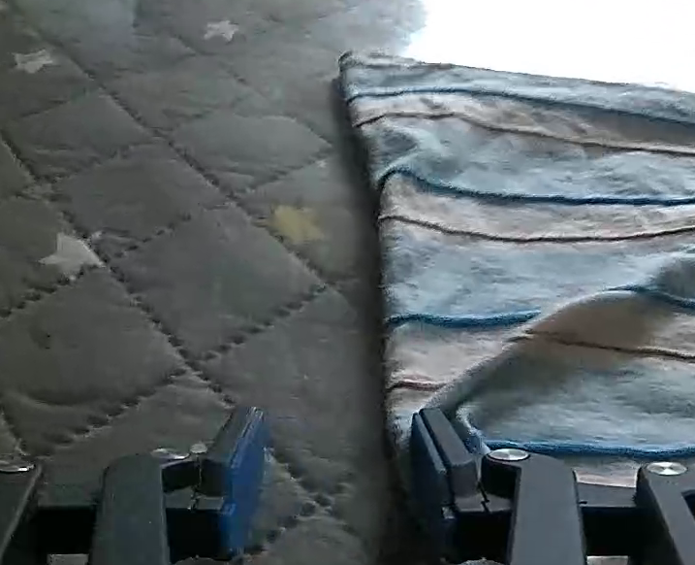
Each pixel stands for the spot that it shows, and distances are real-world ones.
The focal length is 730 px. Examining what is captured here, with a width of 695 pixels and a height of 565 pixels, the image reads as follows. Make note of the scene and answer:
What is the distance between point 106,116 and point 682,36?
0.367m

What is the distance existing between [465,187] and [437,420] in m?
0.145

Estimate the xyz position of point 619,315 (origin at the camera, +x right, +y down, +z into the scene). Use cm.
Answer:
(8.9, 1.2, 22.5)

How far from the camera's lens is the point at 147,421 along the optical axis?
18.6 cm

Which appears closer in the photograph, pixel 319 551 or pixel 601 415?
pixel 319 551

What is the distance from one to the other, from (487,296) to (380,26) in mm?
217

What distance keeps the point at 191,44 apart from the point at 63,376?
214 millimetres

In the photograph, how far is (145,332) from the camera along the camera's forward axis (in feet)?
0.685

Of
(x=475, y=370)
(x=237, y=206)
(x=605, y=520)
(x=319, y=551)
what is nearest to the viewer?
(x=605, y=520)

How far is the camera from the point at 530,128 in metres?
0.303

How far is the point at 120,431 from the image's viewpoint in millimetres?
183

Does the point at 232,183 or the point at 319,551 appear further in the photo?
the point at 232,183

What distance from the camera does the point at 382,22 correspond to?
1.263 feet

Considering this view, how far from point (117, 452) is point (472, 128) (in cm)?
19.4

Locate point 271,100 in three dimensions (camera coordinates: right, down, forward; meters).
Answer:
(-0.034, -0.080, 0.312)

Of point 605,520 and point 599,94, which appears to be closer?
point 605,520

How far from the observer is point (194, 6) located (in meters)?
0.386

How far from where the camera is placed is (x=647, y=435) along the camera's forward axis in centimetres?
19.2

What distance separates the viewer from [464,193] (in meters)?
0.262

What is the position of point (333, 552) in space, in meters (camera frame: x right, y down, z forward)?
(-0.003, 0.065, 0.164)

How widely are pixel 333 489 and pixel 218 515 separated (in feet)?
0.253

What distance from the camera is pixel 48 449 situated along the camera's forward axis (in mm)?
176

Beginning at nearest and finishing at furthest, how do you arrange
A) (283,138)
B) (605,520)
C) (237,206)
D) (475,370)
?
1. (605,520)
2. (475,370)
3. (237,206)
4. (283,138)
